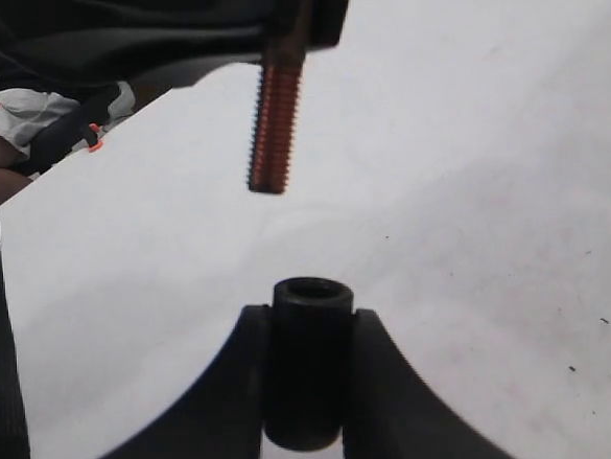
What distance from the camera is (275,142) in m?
0.106

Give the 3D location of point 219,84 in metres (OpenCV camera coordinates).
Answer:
(-0.098, -0.166, 0.578)

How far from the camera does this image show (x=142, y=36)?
0.395ft

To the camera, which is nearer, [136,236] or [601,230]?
[601,230]

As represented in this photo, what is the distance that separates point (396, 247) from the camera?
1.070 feet

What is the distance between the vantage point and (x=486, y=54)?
41.4 cm

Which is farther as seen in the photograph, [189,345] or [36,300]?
[36,300]

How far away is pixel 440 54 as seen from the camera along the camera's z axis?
0.440 m

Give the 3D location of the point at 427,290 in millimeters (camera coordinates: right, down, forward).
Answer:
(71, 35, 296)

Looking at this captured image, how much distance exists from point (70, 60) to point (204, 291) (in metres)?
0.254

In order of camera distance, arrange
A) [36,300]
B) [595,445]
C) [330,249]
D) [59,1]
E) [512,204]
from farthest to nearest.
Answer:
[36,300] → [330,249] → [512,204] → [595,445] → [59,1]

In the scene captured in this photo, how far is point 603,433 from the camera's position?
218 millimetres

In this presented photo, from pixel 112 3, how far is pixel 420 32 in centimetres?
42.2

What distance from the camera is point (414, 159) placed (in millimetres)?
371

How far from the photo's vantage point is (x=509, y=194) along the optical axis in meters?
0.316

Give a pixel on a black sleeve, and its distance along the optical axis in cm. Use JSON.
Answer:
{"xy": [306, 381], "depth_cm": 10.7}

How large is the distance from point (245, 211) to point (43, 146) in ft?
4.135

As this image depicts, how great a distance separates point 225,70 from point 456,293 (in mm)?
421
